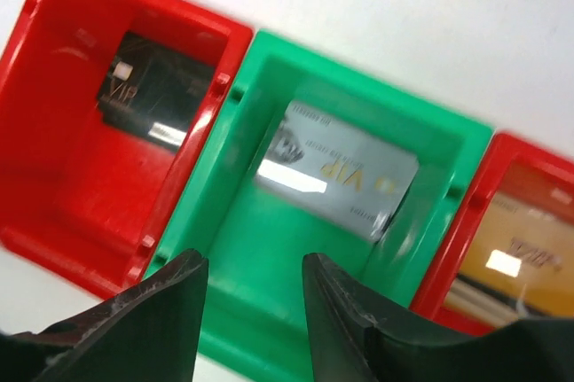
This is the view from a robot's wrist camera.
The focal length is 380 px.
A robot computes the horizontal offset from the greyish credit card at [336, 170] to the thin credit card at [156, 81] in image pixels, with x increasing rightward. Is that offset negative or positive? Answer: negative
When the thin credit card at [156, 81] is pulled away from the greyish credit card at [336, 170], which side of the thin credit card at [156, 81] goes last, left or right? Answer: right
